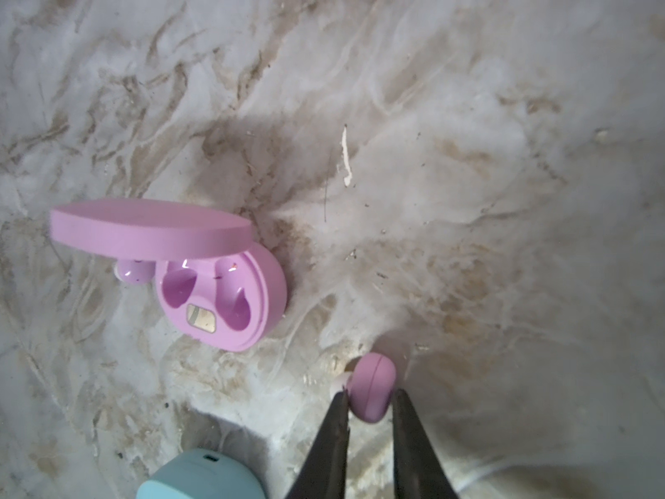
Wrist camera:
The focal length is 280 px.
Which side of the lid do I put my fingers on to slide it closer to the gripper, left or right, in the camera view?
(a) left
(b) right
Answer: (a)
Suppose you skip the pink earbud @ (131, 271) except when it is farther from the camera than the lid. Do you skip the pink earbud @ (131, 271)?
(a) no
(b) yes
Answer: (a)
Would tapping the light blue case @ (200, 475) from the right move it closer to the middle of the image?
(a) no
(b) yes
Answer: (a)
In standard image coordinates, is the x value of the pink earbud @ (131, 271) greater than half the image width?
(a) yes
(b) no
Answer: (b)
